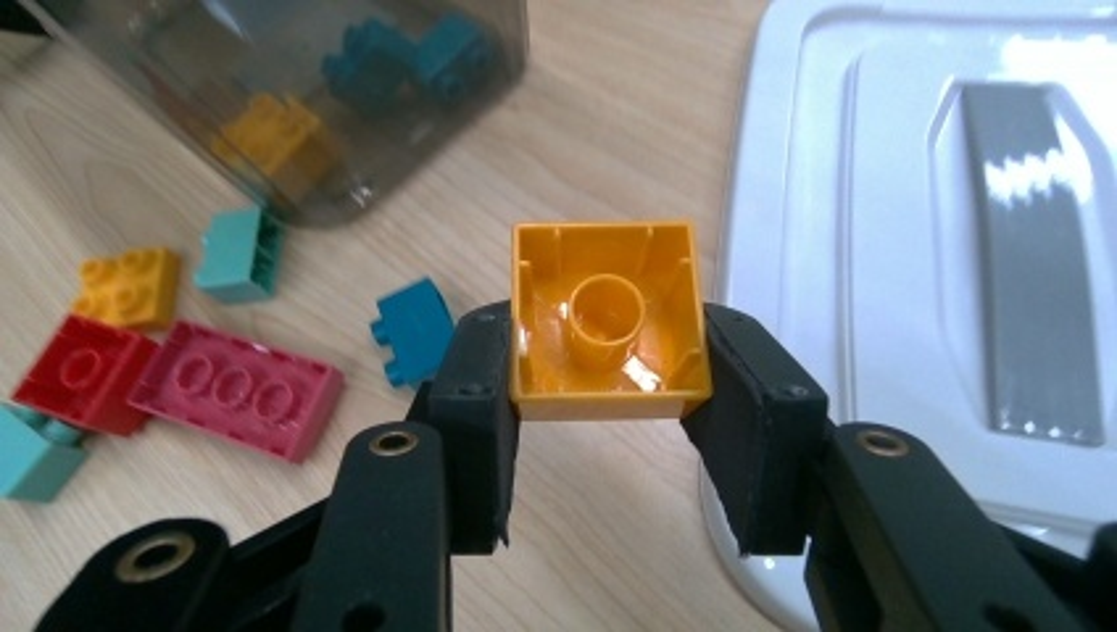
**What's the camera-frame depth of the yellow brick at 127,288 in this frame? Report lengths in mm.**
About 203 millimetres.

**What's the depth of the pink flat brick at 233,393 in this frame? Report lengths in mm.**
About 187 millimetres.

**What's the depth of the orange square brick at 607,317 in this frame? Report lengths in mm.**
About 107 millimetres.

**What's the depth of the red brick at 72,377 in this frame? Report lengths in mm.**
About 184 millimetres.

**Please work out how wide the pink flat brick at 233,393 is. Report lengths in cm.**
About 3 centimetres.

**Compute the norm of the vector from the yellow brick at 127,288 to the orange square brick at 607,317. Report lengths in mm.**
About 189 millimetres.

